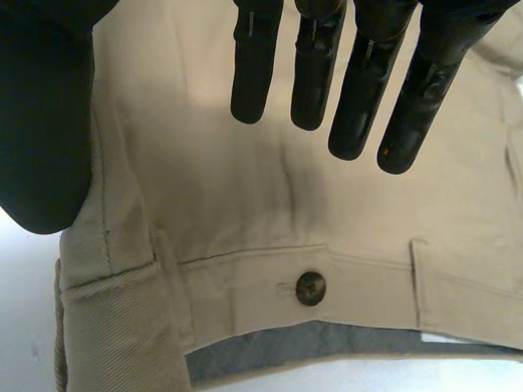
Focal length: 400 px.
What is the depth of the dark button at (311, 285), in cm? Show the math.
True size ≈ 1.7 cm
Edges: (311, 271), (311, 306)
Size in the image = 306 - 271 = 35 px
Distance = focal length · true size / size in the image = 400 · 1.7 / 35 = 19.4 cm
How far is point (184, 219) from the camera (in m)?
0.185
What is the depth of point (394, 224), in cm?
25.0
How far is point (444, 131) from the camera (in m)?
0.305
